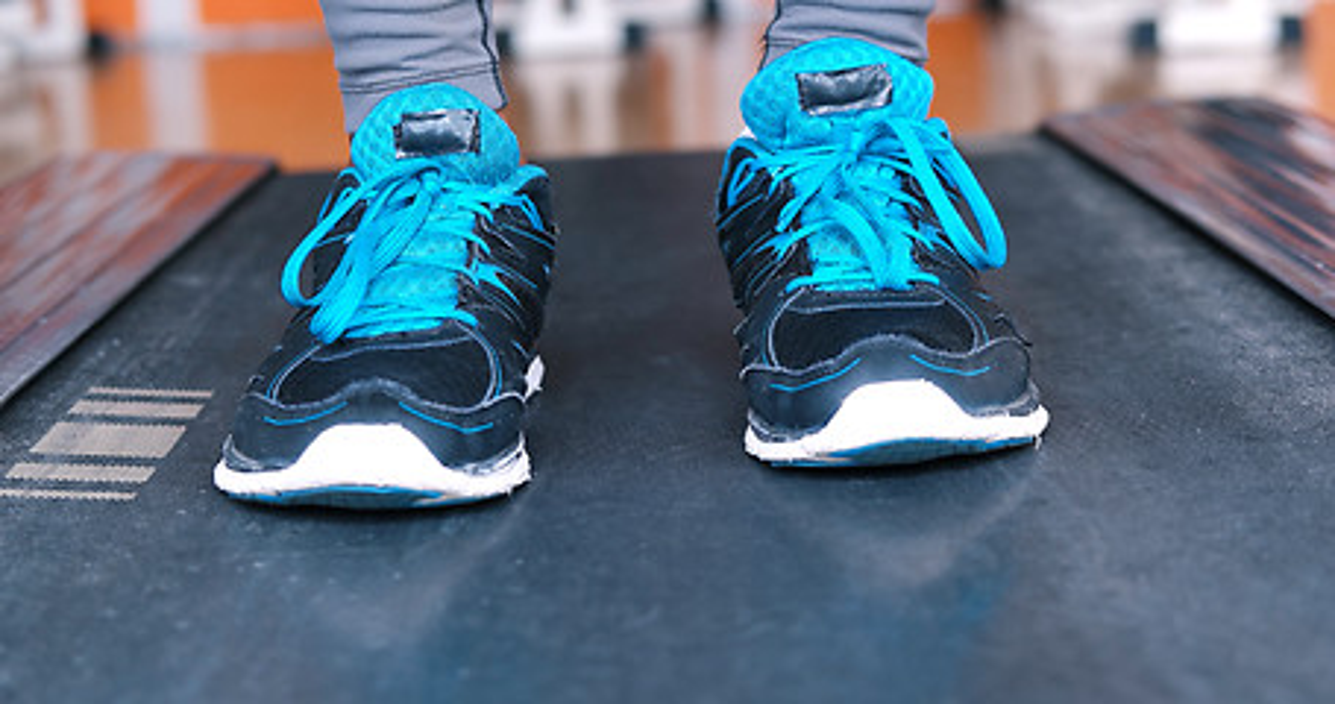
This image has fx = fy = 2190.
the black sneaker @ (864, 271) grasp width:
9.6 cm
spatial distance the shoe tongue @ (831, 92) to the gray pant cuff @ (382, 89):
17.6 cm
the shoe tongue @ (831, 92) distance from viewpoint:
81.5 cm
